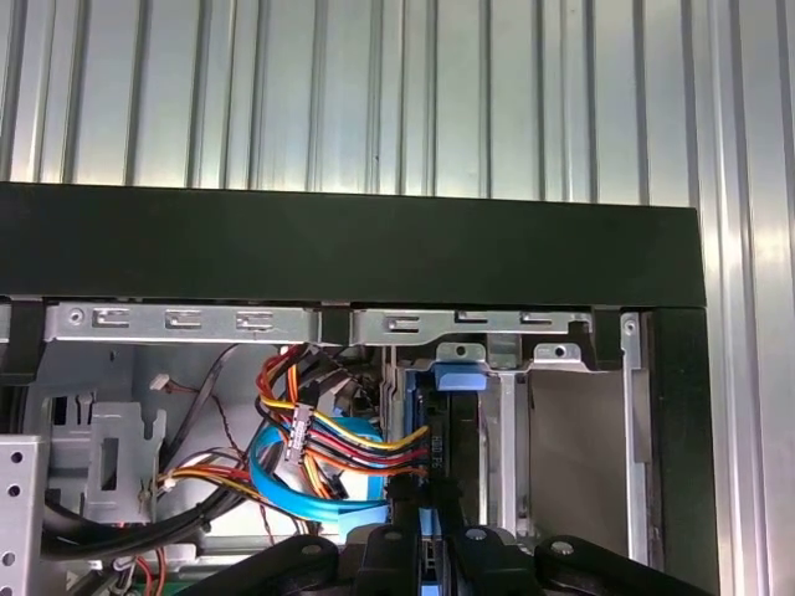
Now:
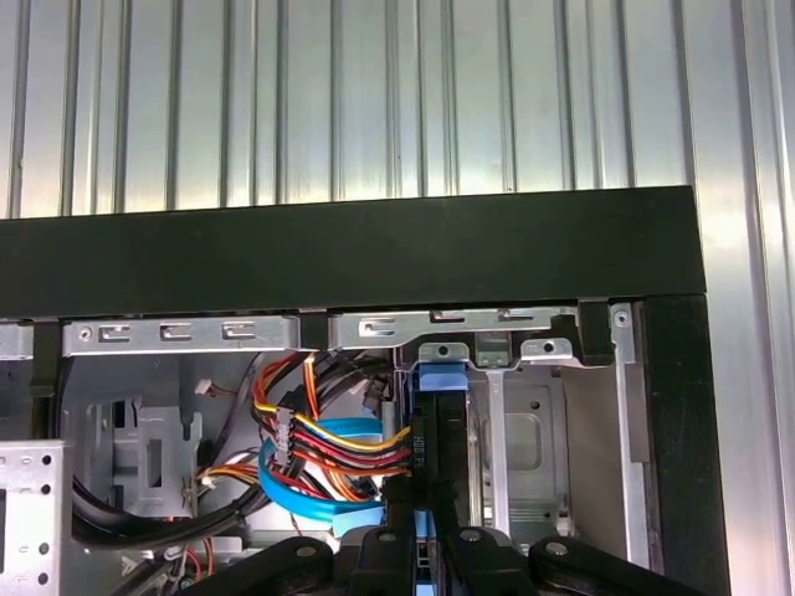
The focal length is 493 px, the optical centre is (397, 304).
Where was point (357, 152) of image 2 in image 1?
[336, 147]
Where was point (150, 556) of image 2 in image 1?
[99, 567]
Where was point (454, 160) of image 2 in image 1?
[432, 165]
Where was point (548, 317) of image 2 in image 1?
[566, 322]
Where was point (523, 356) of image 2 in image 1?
[536, 360]
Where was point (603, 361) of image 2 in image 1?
[612, 367]
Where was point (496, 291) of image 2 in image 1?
[516, 294]
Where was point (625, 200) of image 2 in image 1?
[636, 216]
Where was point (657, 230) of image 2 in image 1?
[666, 246]
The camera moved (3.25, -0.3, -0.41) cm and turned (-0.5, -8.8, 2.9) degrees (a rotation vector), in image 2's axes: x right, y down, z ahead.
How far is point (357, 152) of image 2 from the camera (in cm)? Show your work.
Same point in image 1: (336, 147)
Lens distortion: small
With the camera's turn undone = (336, 147) rotated by (0.5, 8.8, -2.9) degrees = (404, 145)
Disparity in x = 404 - 357 = 47 px
Pixels from centre = 404 - 397 = 7 px
Depth = (focal length * move right - pixels from centre * move ahead) / disparity = (493 * 3.25 - 7 * (-0.41)) / 47 = (1602.25 - (-2.87)) / 47 = 1605.12 / 47 = 34.2 cm
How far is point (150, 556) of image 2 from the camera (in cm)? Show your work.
Same point in image 1: (99, 567)
Lens distortion: small
With the camera's turn undone = (99, 567) rotated by (0.5, 8.8, -2.9) degrees = (207, 554)
Disparity in x = 207 - 150 = 57 px
Pixels from centre = 207 - 397 = -190 px
Depth = (focal length * move right - pixels from centre * move ahead) / disparity = (493 * 3.25 - (-190) * (-0.41)) / 57 = (1602.25 - 77.9) / 57 = 1524.35 / 57 = 26.7 cm
